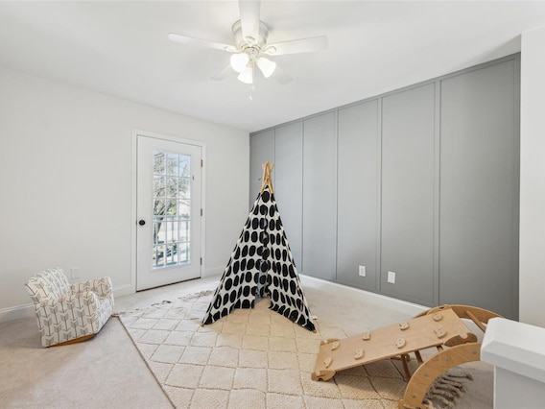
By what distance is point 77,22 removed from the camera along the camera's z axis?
1.90 m

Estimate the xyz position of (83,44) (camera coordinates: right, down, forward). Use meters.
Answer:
(-1.52, -1.29, 2.16)

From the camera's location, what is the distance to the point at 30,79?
2.69m

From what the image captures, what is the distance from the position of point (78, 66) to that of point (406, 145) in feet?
10.9

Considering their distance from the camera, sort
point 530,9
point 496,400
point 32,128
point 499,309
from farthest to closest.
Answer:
point 32,128
point 499,309
point 530,9
point 496,400

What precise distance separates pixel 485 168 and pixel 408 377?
1.88m

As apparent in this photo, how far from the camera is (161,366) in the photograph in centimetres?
187

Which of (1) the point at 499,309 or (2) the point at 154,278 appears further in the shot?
(2) the point at 154,278

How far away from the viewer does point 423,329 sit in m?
1.58

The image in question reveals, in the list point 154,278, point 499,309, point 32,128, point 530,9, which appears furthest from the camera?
point 154,278

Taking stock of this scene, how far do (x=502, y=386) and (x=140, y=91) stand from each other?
3.63 meters

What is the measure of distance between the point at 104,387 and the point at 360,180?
117 inches

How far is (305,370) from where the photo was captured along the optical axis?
6.01 feet

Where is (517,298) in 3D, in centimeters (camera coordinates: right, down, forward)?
(202, 77, 217)

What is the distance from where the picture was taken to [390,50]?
7.14 ft

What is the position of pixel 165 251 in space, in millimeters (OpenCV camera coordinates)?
(-1469, 638, 3672)

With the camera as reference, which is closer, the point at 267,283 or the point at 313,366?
the point at 313,366

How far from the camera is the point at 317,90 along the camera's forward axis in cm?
296

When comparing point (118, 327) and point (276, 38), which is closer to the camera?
point (276, 38)

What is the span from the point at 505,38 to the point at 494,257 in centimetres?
176

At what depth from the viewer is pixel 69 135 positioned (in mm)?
2916

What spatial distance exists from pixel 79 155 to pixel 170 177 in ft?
3.44

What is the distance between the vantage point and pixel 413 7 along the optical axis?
1703mm
